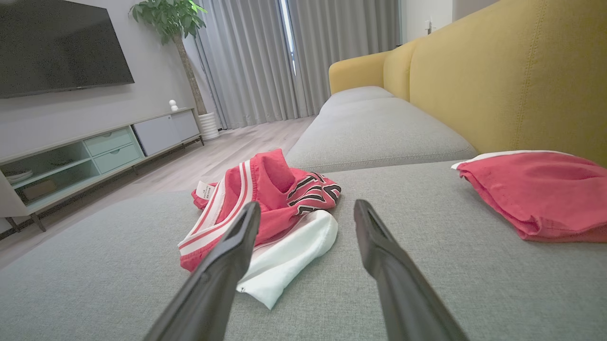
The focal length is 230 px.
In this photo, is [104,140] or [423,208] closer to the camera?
[423,208]

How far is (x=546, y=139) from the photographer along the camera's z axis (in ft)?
1.583

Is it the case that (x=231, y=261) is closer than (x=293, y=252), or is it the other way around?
(x=231, y=261)

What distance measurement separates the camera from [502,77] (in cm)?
51.1

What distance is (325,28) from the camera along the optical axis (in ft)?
10.522

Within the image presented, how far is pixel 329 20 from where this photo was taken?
3.154 m

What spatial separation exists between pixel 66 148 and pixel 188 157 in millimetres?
1041

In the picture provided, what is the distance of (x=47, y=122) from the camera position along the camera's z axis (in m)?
1.761

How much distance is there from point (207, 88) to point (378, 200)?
13.909 ft

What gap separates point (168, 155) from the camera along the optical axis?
9.723 ft

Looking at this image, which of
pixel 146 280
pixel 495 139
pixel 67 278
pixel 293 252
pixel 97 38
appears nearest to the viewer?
pixel 293 252

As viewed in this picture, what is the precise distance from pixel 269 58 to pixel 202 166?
7.421 feet

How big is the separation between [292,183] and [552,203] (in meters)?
0.280

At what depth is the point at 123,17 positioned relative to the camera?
2445 millimetres

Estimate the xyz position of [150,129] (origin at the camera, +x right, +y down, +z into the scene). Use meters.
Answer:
(-1.526, -0.601, 2.300)

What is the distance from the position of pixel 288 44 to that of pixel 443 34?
2.986 m

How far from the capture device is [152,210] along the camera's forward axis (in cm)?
46.3

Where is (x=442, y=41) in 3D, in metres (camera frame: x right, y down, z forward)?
(0.539, -0.575, 0.884)

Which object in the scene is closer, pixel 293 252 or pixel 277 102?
pixel 293 252

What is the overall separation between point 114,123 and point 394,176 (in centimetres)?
288.4

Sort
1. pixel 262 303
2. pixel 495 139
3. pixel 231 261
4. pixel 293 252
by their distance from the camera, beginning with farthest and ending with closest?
pixel 495 139 → pixel 293 252 → pixel 262 303 → pixel 231 261

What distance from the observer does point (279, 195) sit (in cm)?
27.7

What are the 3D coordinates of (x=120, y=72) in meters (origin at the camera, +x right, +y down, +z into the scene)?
(-1.852, -1.179, 2.287)
